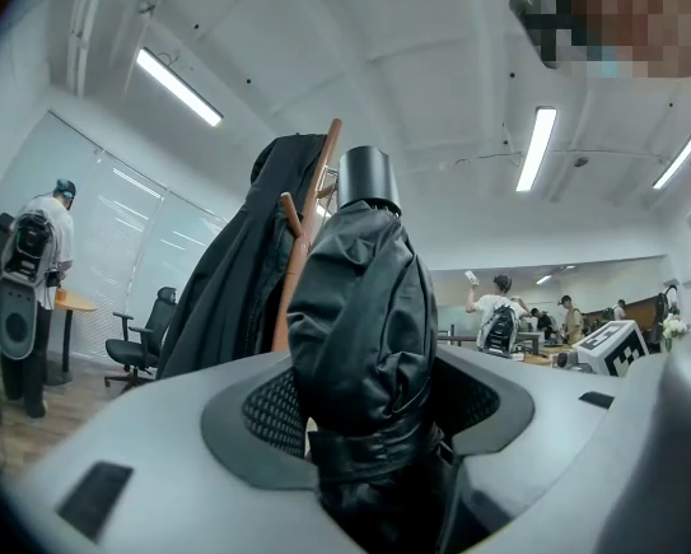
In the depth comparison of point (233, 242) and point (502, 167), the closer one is point (233, 242).
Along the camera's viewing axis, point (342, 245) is 0.10 metres out.
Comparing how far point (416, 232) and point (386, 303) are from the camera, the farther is point (416, 232).
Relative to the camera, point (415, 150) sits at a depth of 2.59 metres.
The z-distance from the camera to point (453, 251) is 3.18 metres.
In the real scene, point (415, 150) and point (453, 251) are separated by 1.92 metres, point to point.
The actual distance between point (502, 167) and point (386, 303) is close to 3.85 metres.
